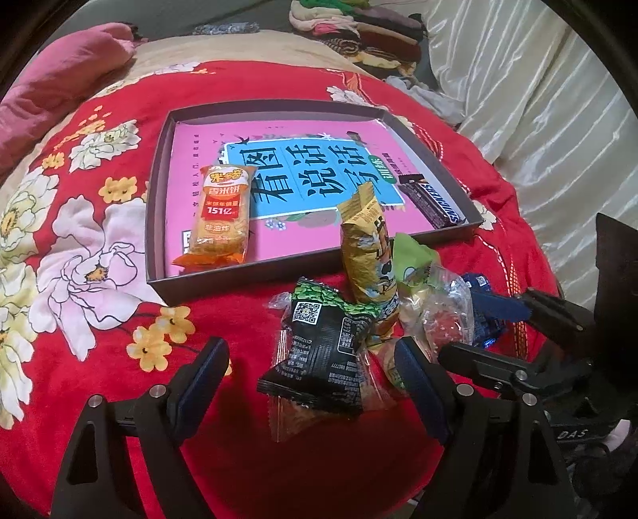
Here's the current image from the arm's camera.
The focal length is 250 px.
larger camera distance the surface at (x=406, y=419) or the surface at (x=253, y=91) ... the surface at (x=253, y=91)
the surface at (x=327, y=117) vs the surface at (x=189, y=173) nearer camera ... the surface at (x=189, y=173)
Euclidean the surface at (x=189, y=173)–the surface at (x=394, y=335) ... 22 cm
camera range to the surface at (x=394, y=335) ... 16 cm
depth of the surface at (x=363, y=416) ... 13 cm
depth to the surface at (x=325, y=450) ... 12 cm
